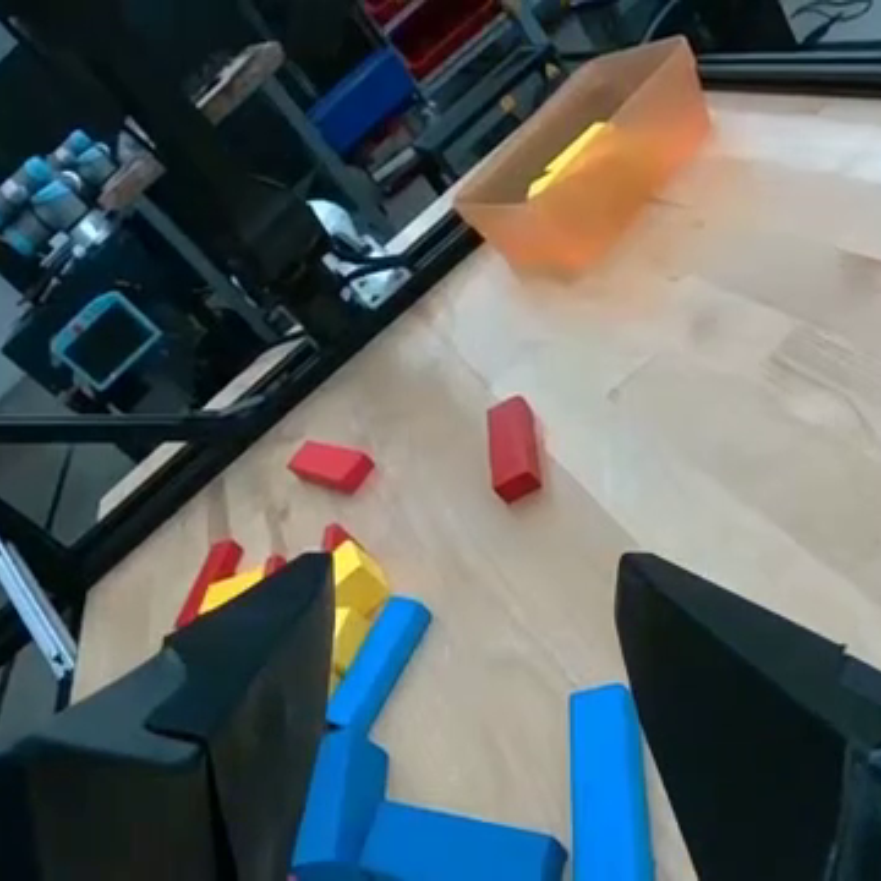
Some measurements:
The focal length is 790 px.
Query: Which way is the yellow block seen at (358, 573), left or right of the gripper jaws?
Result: left
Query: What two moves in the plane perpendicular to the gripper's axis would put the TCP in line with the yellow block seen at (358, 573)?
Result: left by 4.0 centimetres, down by 17.6 centimetres
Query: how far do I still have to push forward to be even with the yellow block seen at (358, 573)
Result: around 30.7 centimetres
